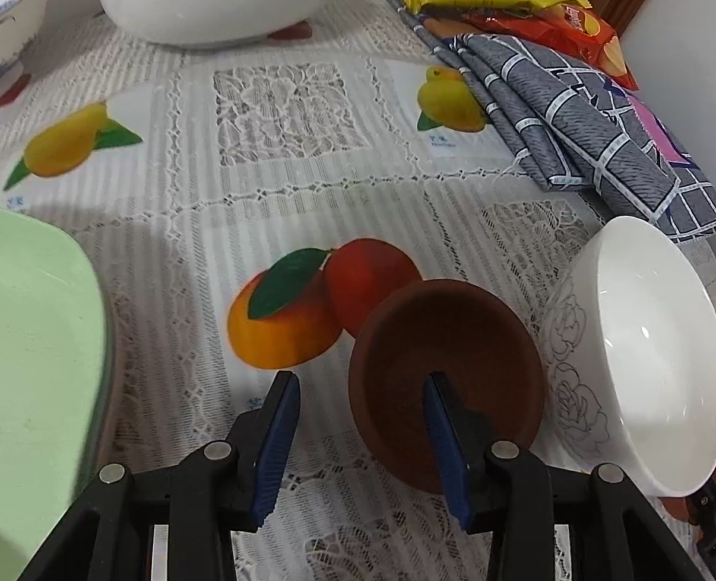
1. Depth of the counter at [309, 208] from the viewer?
161 millimeters
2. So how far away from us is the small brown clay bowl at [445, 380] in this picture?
102 millimeters
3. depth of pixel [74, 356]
99 millimeters
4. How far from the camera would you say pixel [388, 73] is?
215 millimeters
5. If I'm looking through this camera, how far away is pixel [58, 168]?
137 millimeters
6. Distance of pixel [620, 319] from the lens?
149 millimeters
